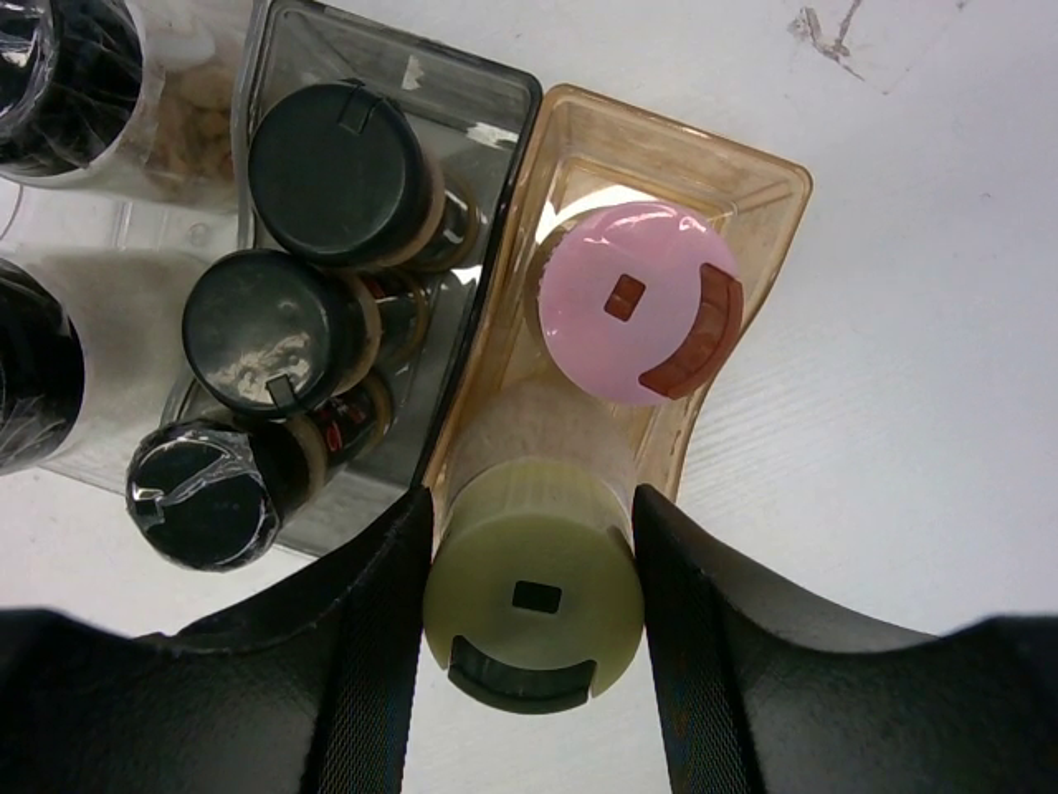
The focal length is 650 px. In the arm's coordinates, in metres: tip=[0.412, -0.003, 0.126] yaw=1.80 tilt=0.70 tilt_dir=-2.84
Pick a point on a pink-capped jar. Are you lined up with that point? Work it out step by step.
Pink-capped jar: at (637, 310)
Where the gripper would land if lowered straight down: (536, 485)
Error right in the picture ≈ 0.022 m
Error up in the picture ≈ 0.040 m
Picture right, in the arm's axes = (cos(yaw), sin(yaw)) = (cos(1.80), sin(1.80)) = (-0.227, 0.974)
Picture up, in the arm's axes = (-sin(yaw), cos(yaw)) = (-0.974, -0.227)
Move = error right × picture right + error up × picture up = 0.022 × (-0.227, 0.974) + 0.040 × (-0.974, -0.227) = (-0.044, 0.012) m
Goal = tip + move = (0.412, -0.003) + (-0.044, 0.012) = (0.368, 0.009) m
Distance to move = √((-0.044)² + 0.012²) = 0.046 m
Lined up (within 0.02 m)? 0.046 ≥ 0.02, so no
